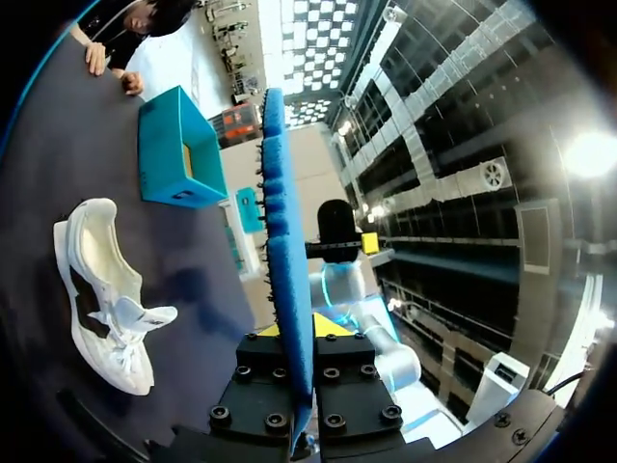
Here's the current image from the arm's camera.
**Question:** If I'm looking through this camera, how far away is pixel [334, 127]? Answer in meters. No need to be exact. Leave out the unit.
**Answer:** 7.95

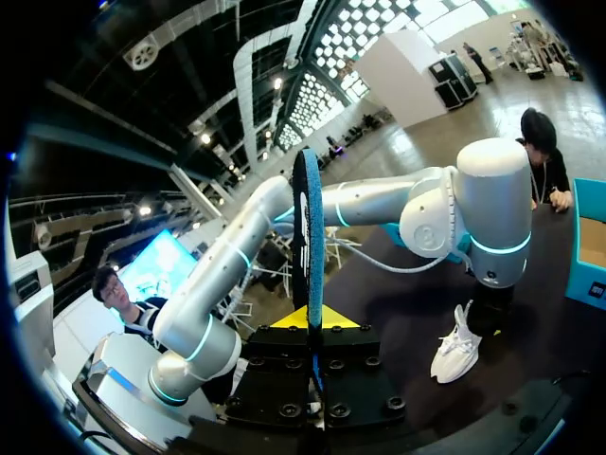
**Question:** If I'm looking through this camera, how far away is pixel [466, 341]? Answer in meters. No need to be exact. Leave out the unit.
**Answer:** 0.28

